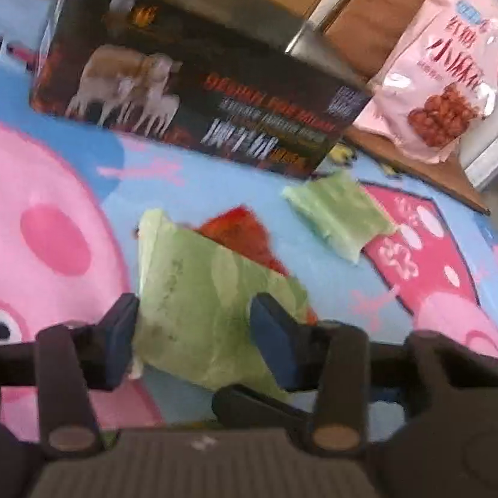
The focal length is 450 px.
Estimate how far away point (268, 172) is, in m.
0.297
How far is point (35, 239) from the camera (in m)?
0.170
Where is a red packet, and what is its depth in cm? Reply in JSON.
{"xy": [241, 233], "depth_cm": 22.2}
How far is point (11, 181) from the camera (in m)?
0.182
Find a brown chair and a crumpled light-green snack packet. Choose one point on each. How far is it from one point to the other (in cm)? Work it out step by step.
Brown chair: pixel (379, 11), depth ≈ 44.8 cm
Crumpled light-green snack packet: pixel (205, 299), depth ≈ 15.0 cm
Gap in the image plane ≈ 32.0 cm
Depth gap = 44.8 − 15.0 = 29.8 cm
Distance = √(gap in the image plane² + depth gap²) = √(32.0² + 29.8²) = 43.7 cm
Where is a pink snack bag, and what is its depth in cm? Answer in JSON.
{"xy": [444, 71], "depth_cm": 42.0}
